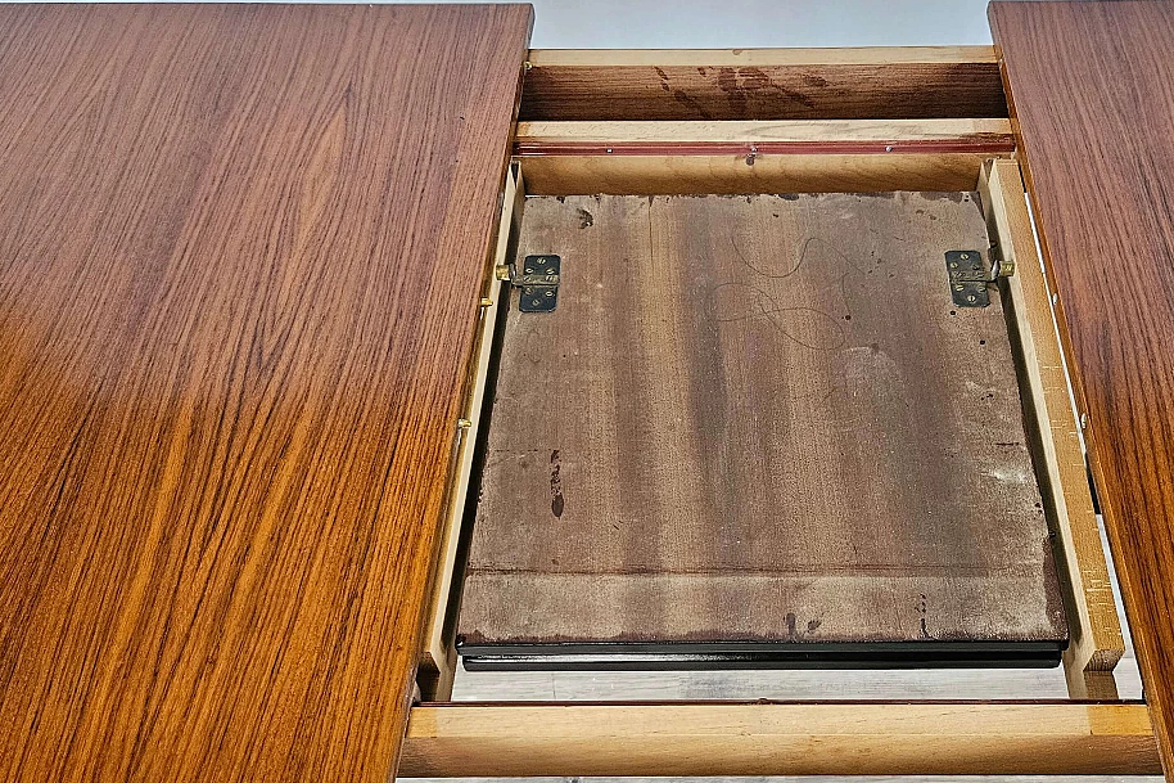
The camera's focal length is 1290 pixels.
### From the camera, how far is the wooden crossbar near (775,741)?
approx. 33.0 in

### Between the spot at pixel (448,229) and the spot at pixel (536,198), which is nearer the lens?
the spot at pixel (448,229)

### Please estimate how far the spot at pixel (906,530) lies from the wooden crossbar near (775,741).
approx. 8.4 in

